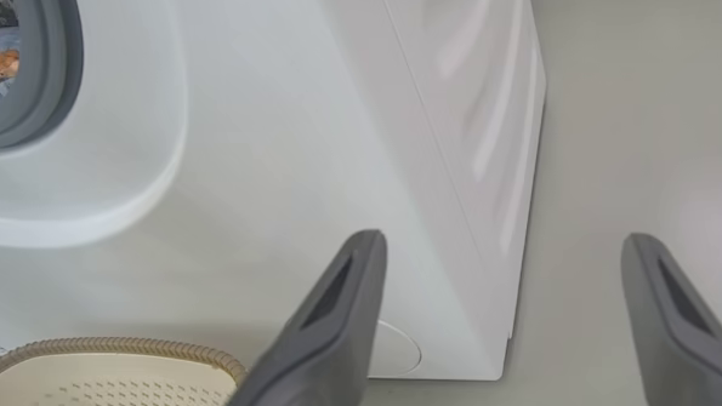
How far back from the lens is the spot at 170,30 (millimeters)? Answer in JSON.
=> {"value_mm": 295}
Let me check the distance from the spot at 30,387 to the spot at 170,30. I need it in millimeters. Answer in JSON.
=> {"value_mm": 383}
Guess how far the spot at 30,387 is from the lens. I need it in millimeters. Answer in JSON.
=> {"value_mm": 548}
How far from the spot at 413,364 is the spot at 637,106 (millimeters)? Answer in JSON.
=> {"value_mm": 400}
